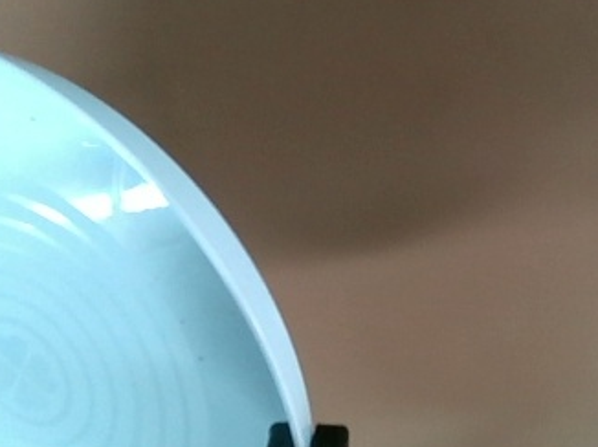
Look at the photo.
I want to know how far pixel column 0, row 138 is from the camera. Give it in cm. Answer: Approx. 15.9 cm.
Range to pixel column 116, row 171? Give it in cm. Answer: Approx. 15.4 cm.
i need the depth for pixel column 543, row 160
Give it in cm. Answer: Approx. 35.4 cm.
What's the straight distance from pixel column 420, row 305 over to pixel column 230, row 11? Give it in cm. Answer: Approx. 20.6 cm.
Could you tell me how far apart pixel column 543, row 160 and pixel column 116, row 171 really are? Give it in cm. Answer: Approx. 25.9 cm.
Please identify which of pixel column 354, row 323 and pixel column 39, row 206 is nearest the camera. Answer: Pixel column 39, row 206.
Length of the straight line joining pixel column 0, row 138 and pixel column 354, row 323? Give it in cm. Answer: Approx. 31.5 cm.
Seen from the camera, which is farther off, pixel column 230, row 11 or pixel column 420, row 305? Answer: Pixel column 420, row 305.
